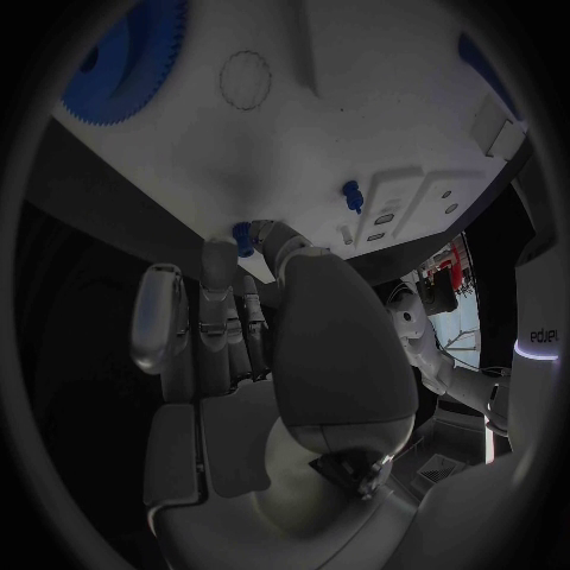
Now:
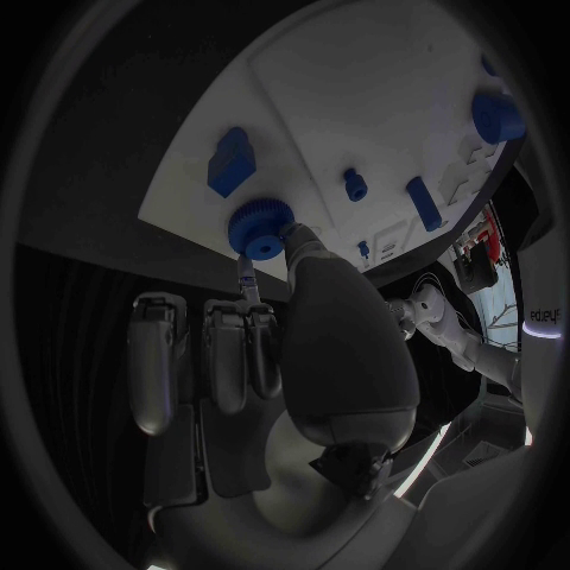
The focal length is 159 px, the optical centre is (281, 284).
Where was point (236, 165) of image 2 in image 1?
moved
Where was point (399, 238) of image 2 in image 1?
[403, 204]
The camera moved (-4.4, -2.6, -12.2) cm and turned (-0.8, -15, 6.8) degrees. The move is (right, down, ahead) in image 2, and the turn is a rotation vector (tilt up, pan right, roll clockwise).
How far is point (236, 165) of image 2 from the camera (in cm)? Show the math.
In image 1: it moved, so can't triangulate
Depth by eye ≈ 6.1 cm
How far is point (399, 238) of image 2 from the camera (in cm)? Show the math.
In image 1: (403, 204)
Lens distortion: too large to triangulate
Depth by eye ≈ 21.6 cm
